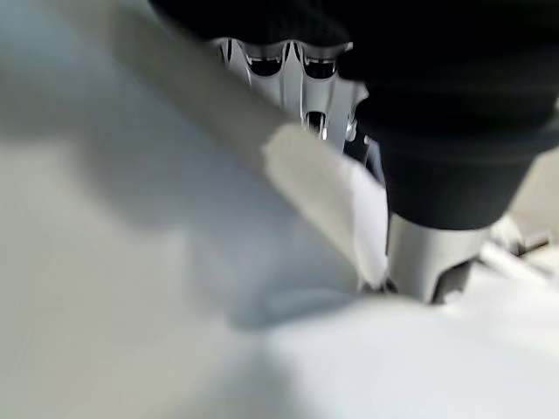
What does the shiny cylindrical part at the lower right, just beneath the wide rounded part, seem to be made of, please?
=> It seems to be made of metal.
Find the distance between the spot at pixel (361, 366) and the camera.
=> roughly 10.5 centimetres
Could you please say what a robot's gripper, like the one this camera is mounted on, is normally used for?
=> Grasping and holding objects
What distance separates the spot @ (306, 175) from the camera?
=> roughly 13.3 centimetres
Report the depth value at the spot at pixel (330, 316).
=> roughly 11.4 centimetres
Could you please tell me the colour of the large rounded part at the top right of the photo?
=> Black
